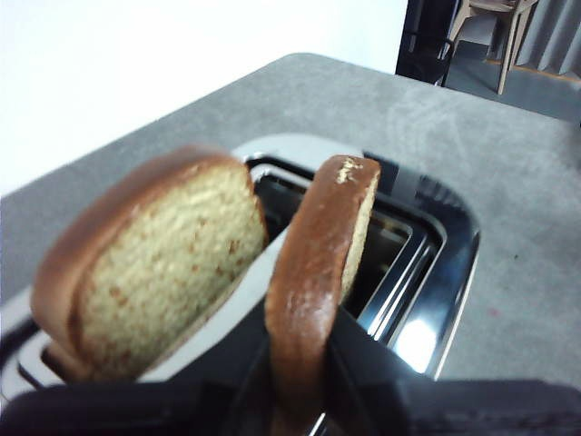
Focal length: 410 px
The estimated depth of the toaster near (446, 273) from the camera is 18.6 centimetres.
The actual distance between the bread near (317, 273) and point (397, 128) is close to 61.2 centimetres.
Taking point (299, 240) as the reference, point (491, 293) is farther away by 31.5 centimetres.
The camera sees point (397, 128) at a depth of 66.2 centimetres.
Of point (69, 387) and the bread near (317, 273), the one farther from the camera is the bread near (317, 273).
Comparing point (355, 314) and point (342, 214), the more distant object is point (355, 314).
